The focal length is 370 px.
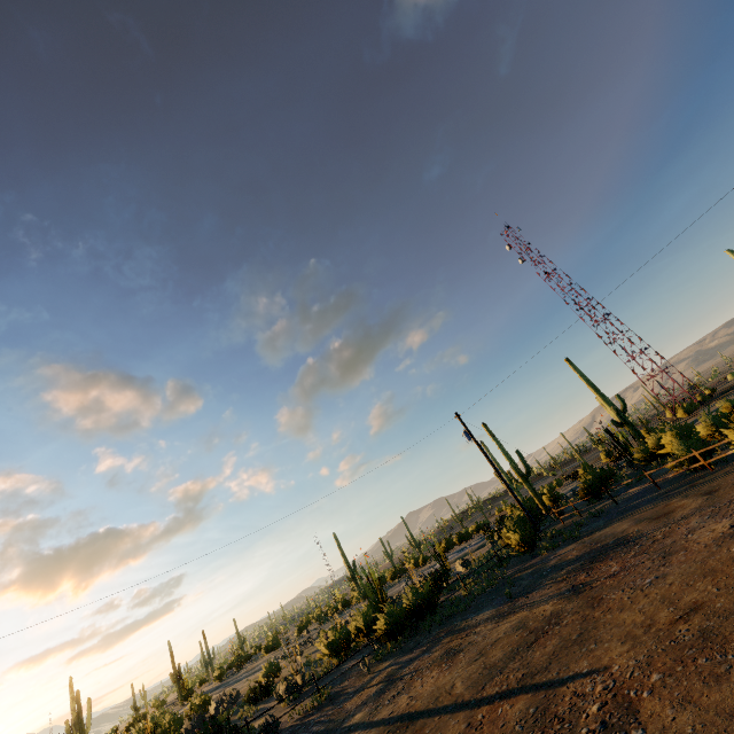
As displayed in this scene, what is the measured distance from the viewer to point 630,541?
473 inches

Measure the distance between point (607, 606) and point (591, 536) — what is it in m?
8.84

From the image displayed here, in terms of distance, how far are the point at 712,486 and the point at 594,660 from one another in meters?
10.5

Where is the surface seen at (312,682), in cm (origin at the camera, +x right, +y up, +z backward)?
(-279, -1621, -1883)

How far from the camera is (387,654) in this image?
52.2ft

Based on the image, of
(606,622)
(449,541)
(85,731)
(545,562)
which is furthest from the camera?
(449,541)

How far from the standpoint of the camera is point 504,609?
41.1 feet

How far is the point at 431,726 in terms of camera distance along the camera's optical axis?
25.0ft

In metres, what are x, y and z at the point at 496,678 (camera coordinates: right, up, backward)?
(2.80, -6.77, -7.98)

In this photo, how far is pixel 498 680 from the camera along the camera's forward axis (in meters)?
7.80

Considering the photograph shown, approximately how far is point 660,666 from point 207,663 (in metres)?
101

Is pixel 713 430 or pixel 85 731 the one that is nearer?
pixel 713 430

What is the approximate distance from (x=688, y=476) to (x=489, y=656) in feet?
44.6

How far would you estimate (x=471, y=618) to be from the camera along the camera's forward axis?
13586mm

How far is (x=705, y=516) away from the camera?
10078 millimetres

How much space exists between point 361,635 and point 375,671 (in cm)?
782

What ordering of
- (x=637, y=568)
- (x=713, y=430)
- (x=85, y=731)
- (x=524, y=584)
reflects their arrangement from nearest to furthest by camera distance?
(x=637, y=568)
(x=524, y=584)
(x=713, y=430)
(x=85, y=731)

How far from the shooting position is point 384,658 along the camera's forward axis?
15.4 metres

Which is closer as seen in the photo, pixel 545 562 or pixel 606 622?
pixel 606 622

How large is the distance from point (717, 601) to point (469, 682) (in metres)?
5.45

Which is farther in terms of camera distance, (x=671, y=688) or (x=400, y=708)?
(x=400, y=708)

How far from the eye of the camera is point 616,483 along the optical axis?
25.9 metres

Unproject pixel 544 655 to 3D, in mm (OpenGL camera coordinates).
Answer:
(3727, -6066, -7719)
